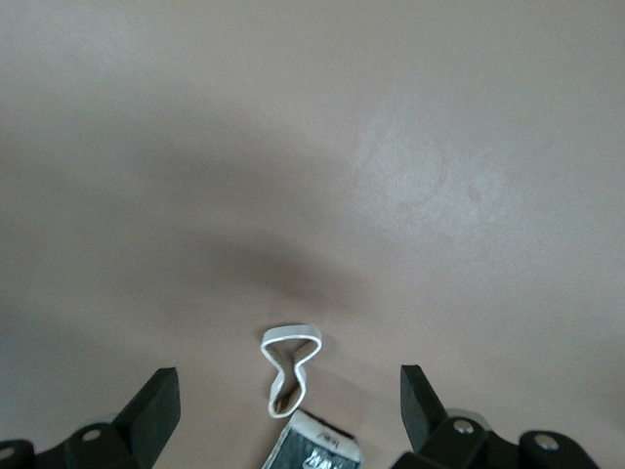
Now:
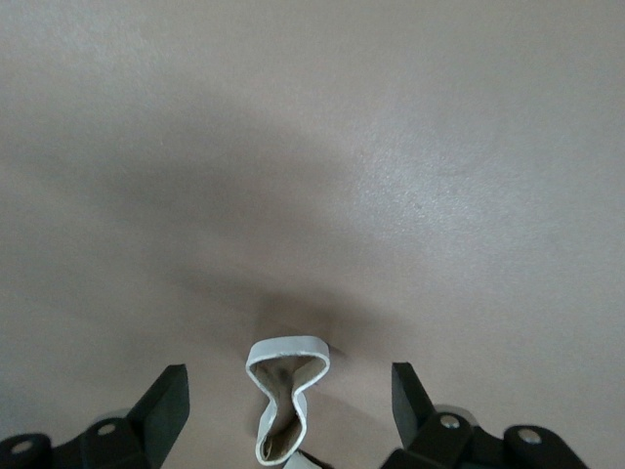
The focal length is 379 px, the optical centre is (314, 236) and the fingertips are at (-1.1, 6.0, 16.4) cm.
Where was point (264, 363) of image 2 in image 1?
[274, 344]
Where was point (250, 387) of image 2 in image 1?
[264, 361]
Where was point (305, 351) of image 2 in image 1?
[303, 335]
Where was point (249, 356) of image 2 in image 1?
[263, 339]
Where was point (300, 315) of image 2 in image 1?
[299, 300]
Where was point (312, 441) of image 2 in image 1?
[309, 400]
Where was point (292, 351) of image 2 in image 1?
[294, 335]
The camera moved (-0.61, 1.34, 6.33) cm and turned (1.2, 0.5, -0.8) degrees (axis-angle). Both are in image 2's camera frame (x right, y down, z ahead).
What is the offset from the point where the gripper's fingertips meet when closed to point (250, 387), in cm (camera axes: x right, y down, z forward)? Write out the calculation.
Same point in image 1: (264, 361)
Lens distortion: small
With the camera's turn undone = (264, 361) rotated by (-1.2, -0.5, 0.8) degrees = (258, 369)
Disparity in y = 369 - 387 = -18 px
Pixels from centre = 369 - 236 = 133 px
Depth = (focal length * move down - pixels from centre * move ahead) / disparity = (379 * 1.34 - 133 * 6.33) / (-18) = (507.86 - 841.89) / (-18) = -334.03 / (-18) = 18.6 cm
Right of the camera = (x - centre x) * depth / focal length = (250 - 314) * 18.6 / 379 = -3.1 cm
Down from the camera = (y - centre y) * depth / focal length = (387 - 236) * 18.6 / 379 = 7.4 cm
From the fingertips = (right, down, depth) - fingertips = (-3.1, 7.4, 18.6) - (-1.1, 6.0, 16.4) = (-2.0, 1.4, 2.2) cm
Between the fingers? no
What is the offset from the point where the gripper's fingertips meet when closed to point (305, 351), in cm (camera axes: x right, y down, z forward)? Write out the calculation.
Same point in image 1: (303, 335)
Lens distortion: small
With the camera's turn undone = (303, 335) rotated by (-1.2, -0.5, 0.8) degrees = (298, 343)
Disparity in y = 343 - 351 = -8 px, too small to triangulate
Depth by eye ~ 16.6 cm
Right of the camera = (x - centre x) * depth / focal length = (305 - 314) * 16.6 / 379 = -0.4 cm
Down from the camera = (y - centre y) * depth / focal length = (351 - 236) * 16.6 / 379 = 5.0 cm
From the fingertips = (right, down, depth) - fingertips = (-0.4, 5.0, 16.6) - (-1.1, 6.0, 16.4) = (0.7, -1.0, 0.2) cm
Between the fingers? yes
